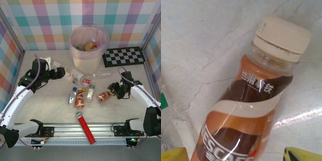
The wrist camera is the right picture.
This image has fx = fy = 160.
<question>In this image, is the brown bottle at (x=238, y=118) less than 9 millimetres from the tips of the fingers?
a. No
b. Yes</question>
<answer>a. No</answer>
